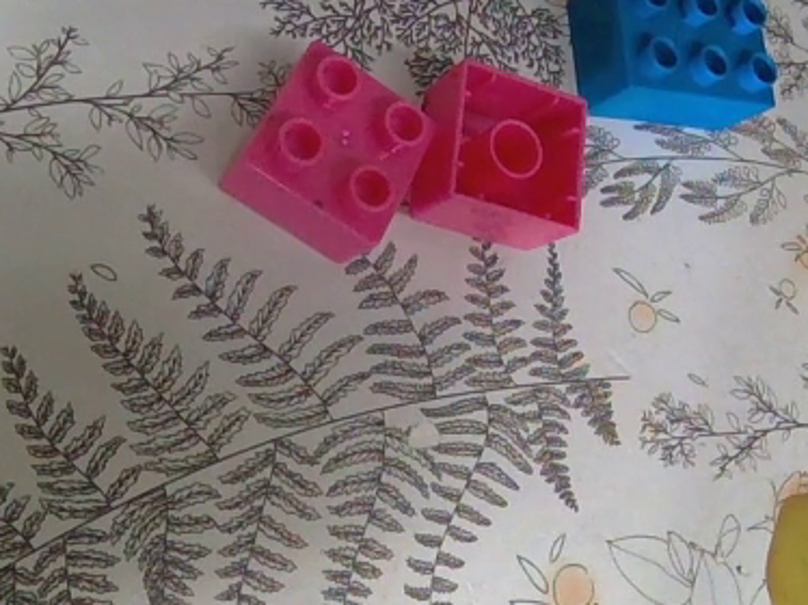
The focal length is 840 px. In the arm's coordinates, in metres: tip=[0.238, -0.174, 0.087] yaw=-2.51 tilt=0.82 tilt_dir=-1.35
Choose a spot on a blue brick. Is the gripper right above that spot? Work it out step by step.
Blue brick: at (672, 48)
Going straight down, the gripper lands at: (196, 523)
Error right in the image: about 0.105 m
Error up in the image: about 0.106 m
Image right, in the arm's axes = (cos(yaw), sin(yaw)) = (cos(-2.51), sin(-2.51)) = (-0.807, -0.590)
Image up, in the arm's axes = (-sin(yaw), cos(yaw)) = (0.590, -0.807)
Move = error right * image right + error up * image up = 0.105 * (-0.807, -0.590) + 0.106 * (0.590, -0.807) = (-0.022, -0.147) m
Goal = tip + move = (0.238, -0.174) + (-0.022, -0.147) = (0.216, -0.321) m
Distance to move = sqrt((-0.022)^2 + (-0.147)^2) = 0.149 m
Lined up (within 0.02 m)? 0.149 >= 0.02, so no
